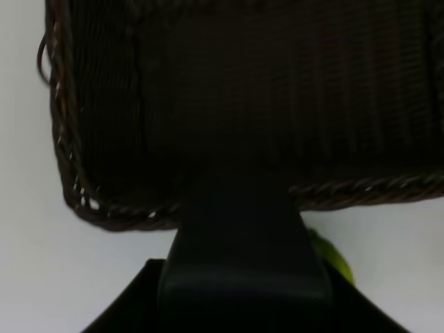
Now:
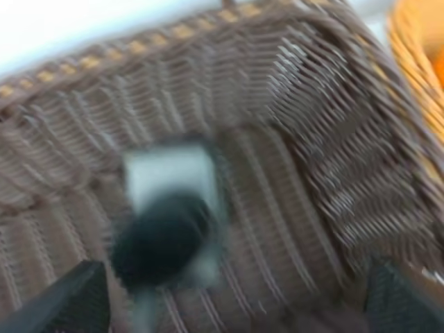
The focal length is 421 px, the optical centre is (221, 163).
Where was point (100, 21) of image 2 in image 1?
out of view
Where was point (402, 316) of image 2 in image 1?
on the gripper
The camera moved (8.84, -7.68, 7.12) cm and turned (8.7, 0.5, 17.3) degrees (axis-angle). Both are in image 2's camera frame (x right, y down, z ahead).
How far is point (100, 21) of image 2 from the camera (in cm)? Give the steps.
Same point in image 1: out of view, so can't triangulate
Depth: about 30.2 cm
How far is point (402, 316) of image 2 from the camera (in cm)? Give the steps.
Same point in image 1: it moves with the camera, so can't triangulate
Depth: about 9.4 cm
